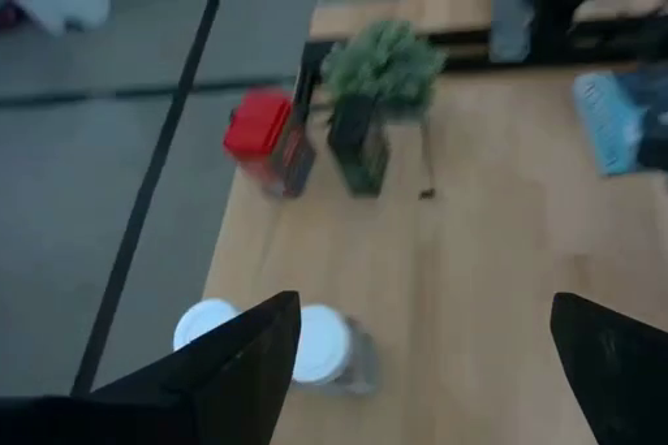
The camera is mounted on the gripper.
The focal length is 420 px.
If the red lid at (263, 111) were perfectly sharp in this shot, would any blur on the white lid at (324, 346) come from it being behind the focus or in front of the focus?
in front of the focus
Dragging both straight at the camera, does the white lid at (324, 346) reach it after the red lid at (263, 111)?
no
